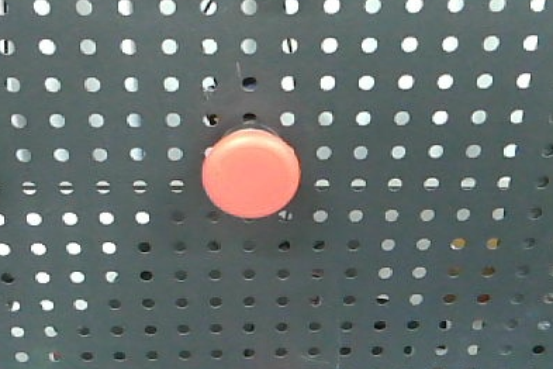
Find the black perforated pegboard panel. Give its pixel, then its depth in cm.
(103, 188), 29.9 cm
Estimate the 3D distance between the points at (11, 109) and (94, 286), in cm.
9.2
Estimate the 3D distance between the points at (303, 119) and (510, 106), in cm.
8.6
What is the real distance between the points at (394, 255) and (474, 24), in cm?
10.9
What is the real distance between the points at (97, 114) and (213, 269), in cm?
9.0
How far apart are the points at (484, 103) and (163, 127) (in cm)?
13.3
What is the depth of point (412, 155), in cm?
29.4
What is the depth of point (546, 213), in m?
0.311
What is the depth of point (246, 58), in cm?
27.5
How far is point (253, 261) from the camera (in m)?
0.318
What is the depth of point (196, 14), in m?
0.267
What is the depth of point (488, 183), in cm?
30.3
